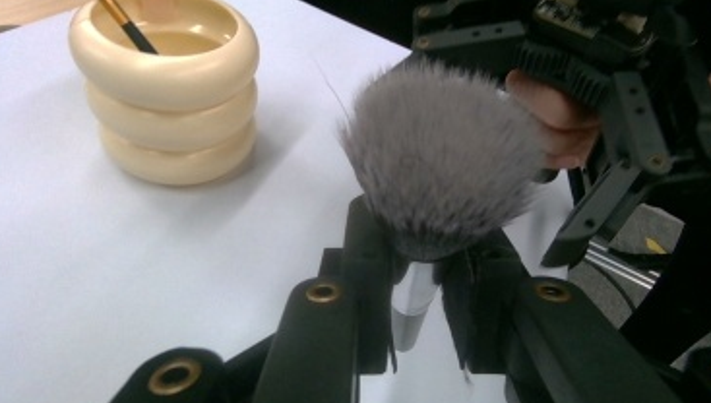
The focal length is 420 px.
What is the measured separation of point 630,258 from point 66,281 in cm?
125.7

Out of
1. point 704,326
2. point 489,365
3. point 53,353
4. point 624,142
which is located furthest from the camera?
point 704,326

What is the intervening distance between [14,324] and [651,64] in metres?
0.321

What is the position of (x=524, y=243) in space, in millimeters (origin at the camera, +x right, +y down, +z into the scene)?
(134, 33, 327)

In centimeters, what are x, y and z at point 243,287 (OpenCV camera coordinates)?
(-6.8, 5.2, 25.8)

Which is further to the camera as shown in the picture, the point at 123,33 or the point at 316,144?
the point at 316,144

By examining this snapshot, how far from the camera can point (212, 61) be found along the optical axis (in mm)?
236

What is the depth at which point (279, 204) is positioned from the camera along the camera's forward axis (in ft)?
0.999

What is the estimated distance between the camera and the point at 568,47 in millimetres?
180

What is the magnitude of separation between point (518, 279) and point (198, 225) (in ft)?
0.798

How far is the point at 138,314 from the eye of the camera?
0.771ft

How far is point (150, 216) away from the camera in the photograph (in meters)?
0.277

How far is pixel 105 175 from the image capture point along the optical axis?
289mm

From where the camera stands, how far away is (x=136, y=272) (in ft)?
0.821

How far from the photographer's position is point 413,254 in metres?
0.087

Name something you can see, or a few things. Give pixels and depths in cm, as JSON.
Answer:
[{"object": "thin brush", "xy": [117, 12], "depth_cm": 24.7}]

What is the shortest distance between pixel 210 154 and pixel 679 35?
0.846 feet

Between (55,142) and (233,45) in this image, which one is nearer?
(233,45)
